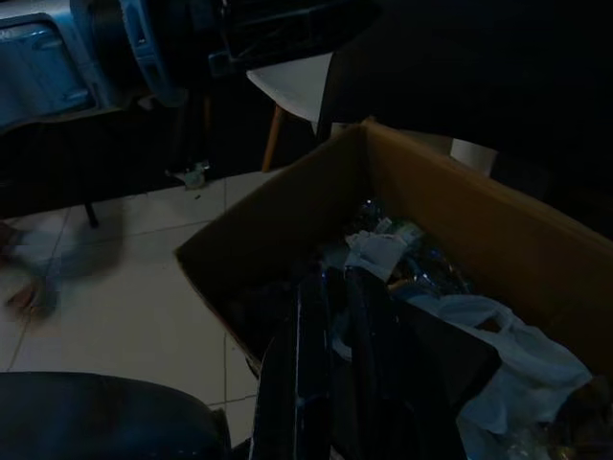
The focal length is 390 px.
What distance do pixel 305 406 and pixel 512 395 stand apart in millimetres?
350

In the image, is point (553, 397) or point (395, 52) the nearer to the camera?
point (553, 397)

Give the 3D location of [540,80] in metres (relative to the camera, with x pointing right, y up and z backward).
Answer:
(0.244, 0.148, -0.410)

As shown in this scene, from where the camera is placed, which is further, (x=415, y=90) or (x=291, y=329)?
(x=415, y=90)

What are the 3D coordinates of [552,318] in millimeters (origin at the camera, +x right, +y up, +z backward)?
(278, -110, -442)

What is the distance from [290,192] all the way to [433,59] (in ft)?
0.737

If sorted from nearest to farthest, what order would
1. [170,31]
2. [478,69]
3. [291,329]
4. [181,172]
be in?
[291,329]
[170,31]
[478,69]
[181,172]

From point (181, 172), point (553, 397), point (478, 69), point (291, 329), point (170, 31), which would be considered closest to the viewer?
point (291, 329)

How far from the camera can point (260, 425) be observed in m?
0.064

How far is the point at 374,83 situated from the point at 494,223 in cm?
22.3

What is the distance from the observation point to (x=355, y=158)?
0.512 m

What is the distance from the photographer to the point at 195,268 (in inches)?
16.73

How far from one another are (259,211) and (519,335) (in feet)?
0.979

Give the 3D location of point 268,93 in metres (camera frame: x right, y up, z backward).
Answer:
(-0.088, 0.291, -0.884)

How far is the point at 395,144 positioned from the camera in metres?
0.468

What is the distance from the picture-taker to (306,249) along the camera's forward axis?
1.782 ft

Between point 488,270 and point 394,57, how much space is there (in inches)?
11.12

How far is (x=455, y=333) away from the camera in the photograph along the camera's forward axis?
0.313 m

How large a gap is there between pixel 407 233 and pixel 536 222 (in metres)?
0.147

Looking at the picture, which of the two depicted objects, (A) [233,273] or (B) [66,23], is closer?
(B) [66,23]

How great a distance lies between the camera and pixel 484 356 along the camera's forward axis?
0.295m

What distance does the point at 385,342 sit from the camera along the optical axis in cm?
7.5

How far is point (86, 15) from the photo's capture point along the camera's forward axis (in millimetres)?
172
